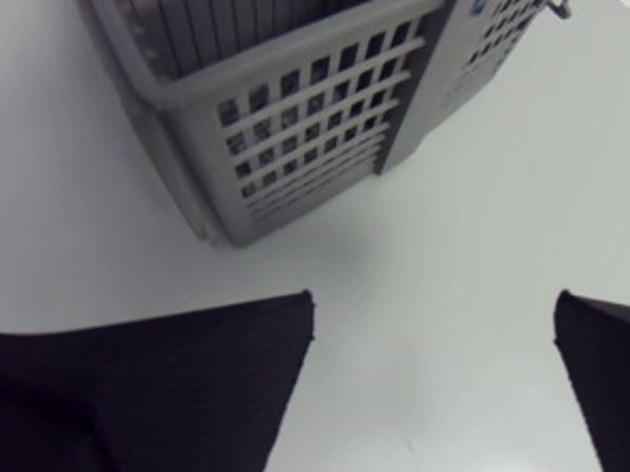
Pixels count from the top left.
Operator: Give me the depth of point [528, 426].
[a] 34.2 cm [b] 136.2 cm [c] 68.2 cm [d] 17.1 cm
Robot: [d]
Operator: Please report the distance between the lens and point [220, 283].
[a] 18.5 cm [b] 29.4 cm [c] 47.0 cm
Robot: [a]
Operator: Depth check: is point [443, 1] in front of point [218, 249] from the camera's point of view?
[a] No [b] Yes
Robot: [b]
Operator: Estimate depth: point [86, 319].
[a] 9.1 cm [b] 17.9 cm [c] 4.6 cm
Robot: [b]
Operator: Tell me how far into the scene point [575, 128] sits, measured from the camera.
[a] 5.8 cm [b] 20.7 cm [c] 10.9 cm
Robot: [b]
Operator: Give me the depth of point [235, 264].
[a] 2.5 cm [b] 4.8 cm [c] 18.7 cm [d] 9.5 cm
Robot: [c]
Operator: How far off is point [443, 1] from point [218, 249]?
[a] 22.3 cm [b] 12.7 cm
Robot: [b]
